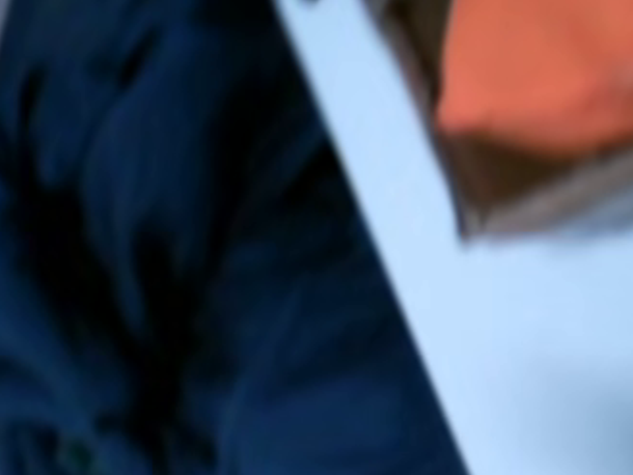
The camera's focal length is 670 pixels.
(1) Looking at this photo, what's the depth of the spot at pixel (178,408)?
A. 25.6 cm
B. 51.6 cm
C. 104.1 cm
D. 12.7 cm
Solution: B
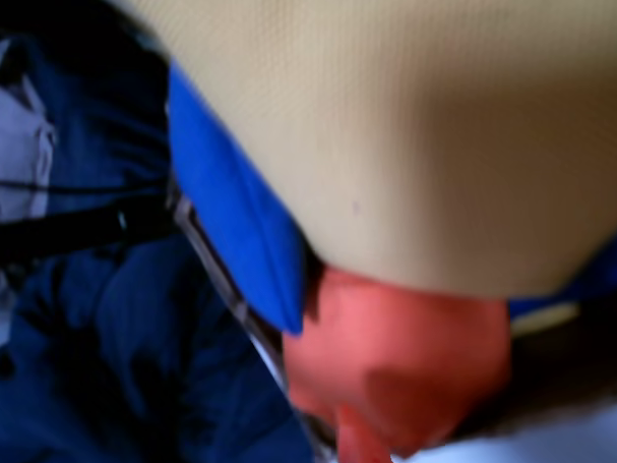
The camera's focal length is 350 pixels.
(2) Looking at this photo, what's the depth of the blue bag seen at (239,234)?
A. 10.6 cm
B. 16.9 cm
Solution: A
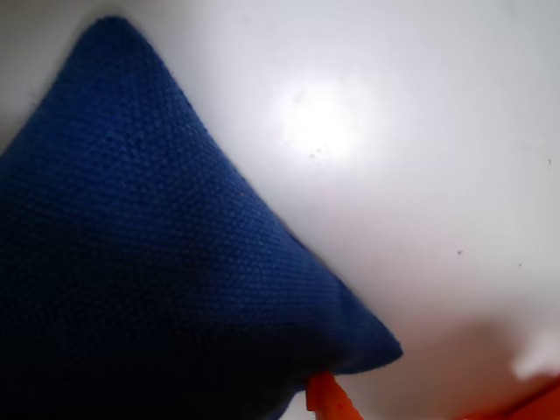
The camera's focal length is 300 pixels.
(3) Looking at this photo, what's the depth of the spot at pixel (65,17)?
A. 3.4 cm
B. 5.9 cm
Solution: B
